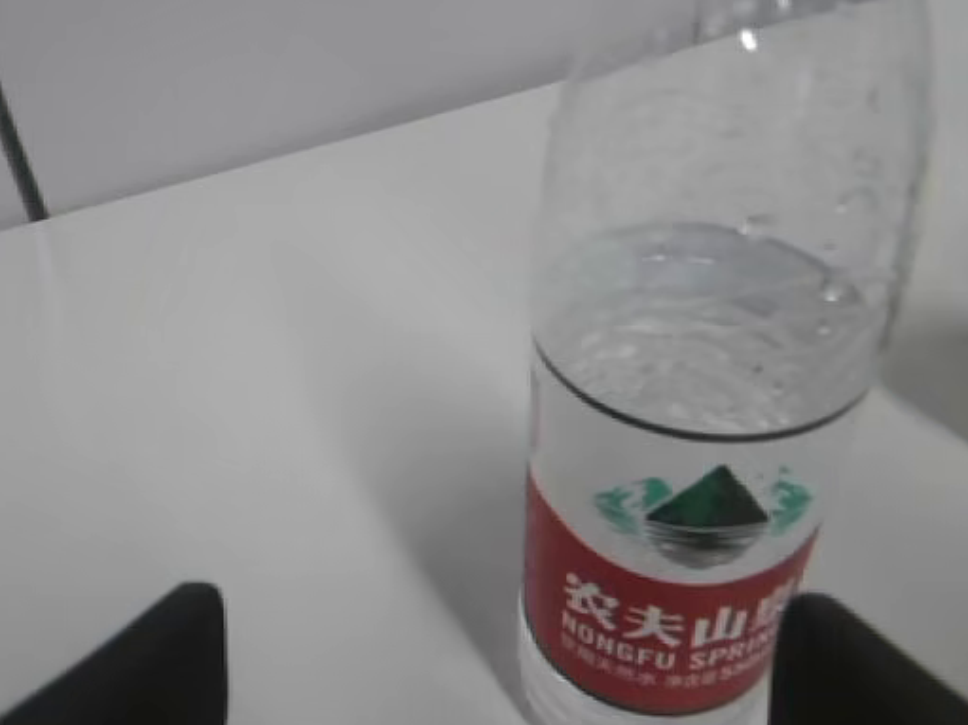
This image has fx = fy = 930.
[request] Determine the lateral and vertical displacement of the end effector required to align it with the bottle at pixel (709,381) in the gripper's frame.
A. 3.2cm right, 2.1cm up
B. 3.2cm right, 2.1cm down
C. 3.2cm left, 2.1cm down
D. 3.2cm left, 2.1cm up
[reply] A
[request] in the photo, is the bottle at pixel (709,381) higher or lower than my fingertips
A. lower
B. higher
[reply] B
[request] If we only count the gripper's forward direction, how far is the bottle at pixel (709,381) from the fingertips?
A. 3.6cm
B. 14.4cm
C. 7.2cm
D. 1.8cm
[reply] A
